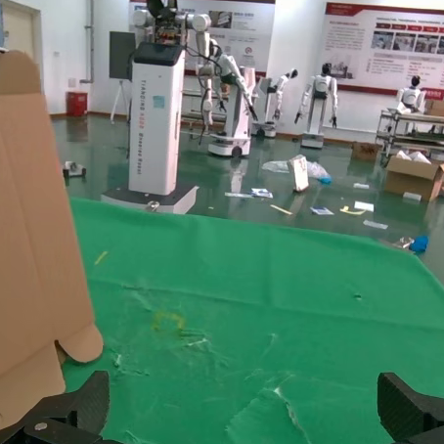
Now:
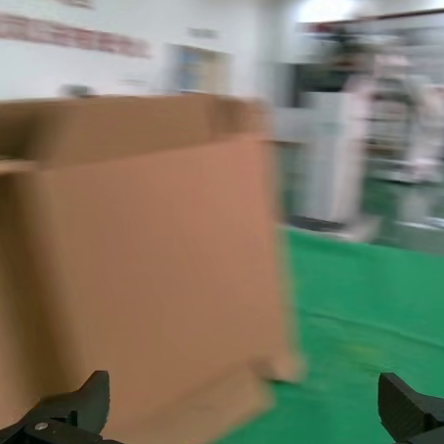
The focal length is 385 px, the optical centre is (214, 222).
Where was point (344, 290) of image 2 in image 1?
[159, 260]
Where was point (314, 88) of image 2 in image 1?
[136, 59]
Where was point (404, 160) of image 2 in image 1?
[220, 135]
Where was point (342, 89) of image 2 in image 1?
[163, 62]
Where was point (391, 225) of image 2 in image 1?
[209, 195]
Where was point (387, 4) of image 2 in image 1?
out of view
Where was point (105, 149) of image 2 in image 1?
out of view
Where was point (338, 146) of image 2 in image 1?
[161, 119]
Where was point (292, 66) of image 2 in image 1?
[115, 34]
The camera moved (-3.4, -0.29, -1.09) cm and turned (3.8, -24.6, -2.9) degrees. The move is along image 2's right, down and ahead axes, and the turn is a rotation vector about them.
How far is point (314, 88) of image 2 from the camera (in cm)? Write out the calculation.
Same point in image 1: (136, 59)
Lens distortion: small
Corrected for the turn = (136, 59) rotated by (-3.8, 24.6, 2.9) degrees = (311, 88)
Parallax in x = 311 - 314 = -3 px, too small to triangulate
Depth: about 225.1 cm
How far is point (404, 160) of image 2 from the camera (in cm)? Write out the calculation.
Same point in image 1: (220, 135)
Lens distortion: small
Corrected for the turn = (220, 135) rotated by (-3.8, 24.6, 2.9) degrees = (401, 159)
Parallax in x = 401 - 404 = -3 px, too small to triangulate
Depth: about 444.1 cm
